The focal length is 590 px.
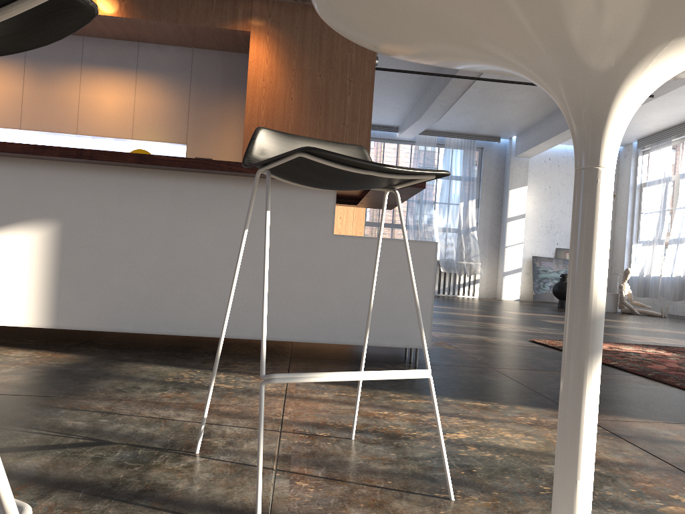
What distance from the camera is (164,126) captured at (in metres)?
5.46

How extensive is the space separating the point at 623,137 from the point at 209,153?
11244 mm

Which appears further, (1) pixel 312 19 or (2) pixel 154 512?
(1) pixel 312 19

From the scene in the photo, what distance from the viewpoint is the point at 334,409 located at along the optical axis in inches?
81.0

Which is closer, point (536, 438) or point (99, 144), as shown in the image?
point (536, 438)

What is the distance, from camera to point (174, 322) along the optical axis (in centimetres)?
290

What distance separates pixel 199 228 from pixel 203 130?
9.50 feet

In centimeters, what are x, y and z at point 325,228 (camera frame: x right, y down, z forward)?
(-21, -21, 298)

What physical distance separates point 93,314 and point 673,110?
11685 mm

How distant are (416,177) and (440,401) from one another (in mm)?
1250

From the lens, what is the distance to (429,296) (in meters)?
3.04

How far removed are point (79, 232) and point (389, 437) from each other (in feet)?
6.37

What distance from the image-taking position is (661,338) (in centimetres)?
608

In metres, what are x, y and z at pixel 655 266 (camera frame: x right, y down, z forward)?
(6.17, -0.07, 12.71)

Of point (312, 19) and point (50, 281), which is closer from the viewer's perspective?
point (50, 281)

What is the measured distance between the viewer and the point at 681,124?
40.3 feet

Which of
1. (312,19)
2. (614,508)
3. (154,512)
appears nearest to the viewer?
(154,512)

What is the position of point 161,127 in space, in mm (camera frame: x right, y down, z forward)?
(-1902, -1313, 5461)

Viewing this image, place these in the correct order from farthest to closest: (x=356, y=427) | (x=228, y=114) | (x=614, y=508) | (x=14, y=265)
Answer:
(x=228, y=114) → (x=14, y=265) → (x=356, y=427) → (x=614, y=508)

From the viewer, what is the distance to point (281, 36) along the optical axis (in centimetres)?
502

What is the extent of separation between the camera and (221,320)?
2.93m

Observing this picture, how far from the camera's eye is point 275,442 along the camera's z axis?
1.63m

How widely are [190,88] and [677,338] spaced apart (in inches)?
214
